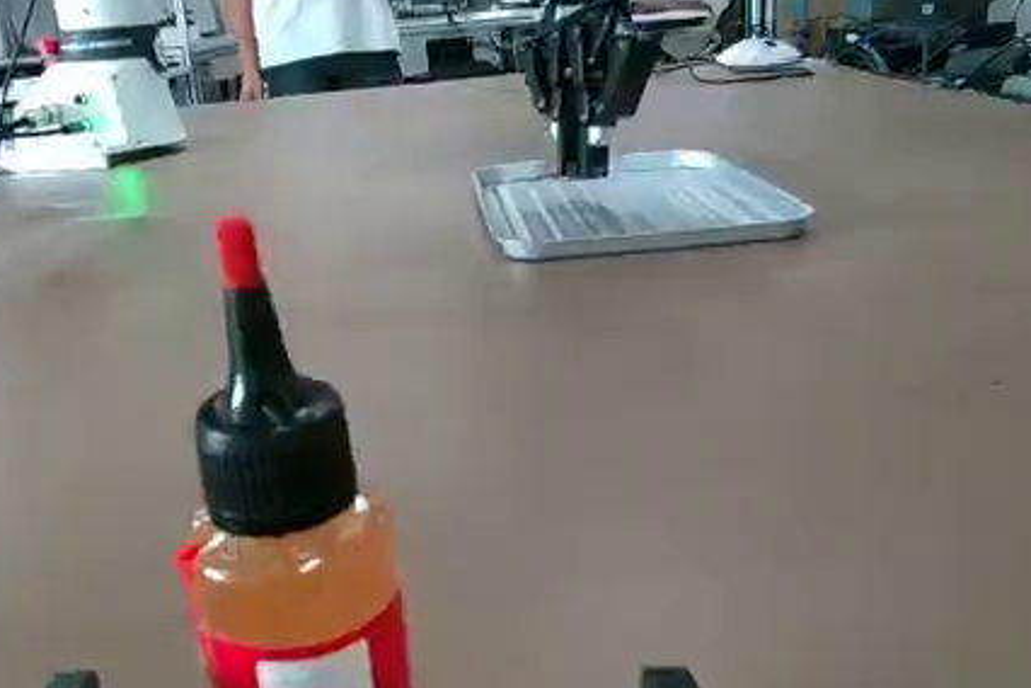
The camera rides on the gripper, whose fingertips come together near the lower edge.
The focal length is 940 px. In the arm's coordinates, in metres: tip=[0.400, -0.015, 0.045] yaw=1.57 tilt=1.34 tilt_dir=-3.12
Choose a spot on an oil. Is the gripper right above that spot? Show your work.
Oil: pixel (301, 674)
Spot straight below the gripper: (380, 674)
Offset right in the image ≈ -0.009 m
Offset up in the image ≈ -0.018 m
Image right, in the arm's axes = (cos(yaw), sin(yaw)) = (cos(1.57), sin(1.57)) = (0.001, 1.000)
Image up, in the arm's axes = (-sin(yaw), cos(yaw)) = (-1.000, 0.001)
Move = offset right × image right + offset up × image up = -0.009 × (0.001, 1.000) + (-0.018) × (-1.000, 0.001) = (0.018, -0.009) m
Goal = tip + move = (0.400, -0.015) + (0.018, -0.009) = (0.418, -0.024) m
Length of the move = √(0.018² + (-0.009)²) = 0.02012 m
Lined up (within 0.02 m)? 0.02012 ≥ 0.02, so no
